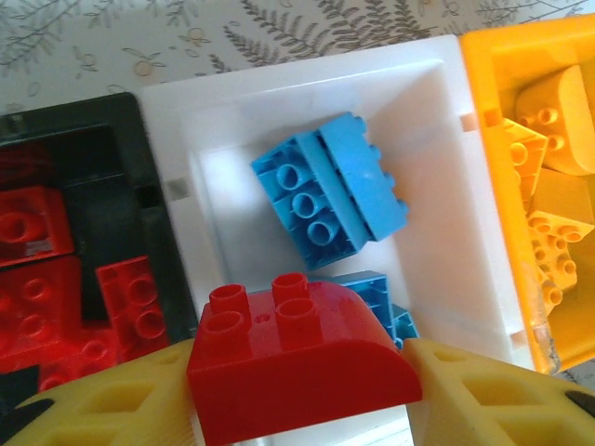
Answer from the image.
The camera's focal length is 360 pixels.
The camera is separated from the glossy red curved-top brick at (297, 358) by seventy-two millimetres.
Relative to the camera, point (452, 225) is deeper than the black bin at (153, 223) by thirty-nine millimetres.
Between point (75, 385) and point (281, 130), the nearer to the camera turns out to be point (75, 385).
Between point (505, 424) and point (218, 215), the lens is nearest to point (505, 424).
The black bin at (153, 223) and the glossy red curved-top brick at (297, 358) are seventy-one millimetres apart.
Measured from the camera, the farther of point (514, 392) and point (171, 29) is point (171, 29).
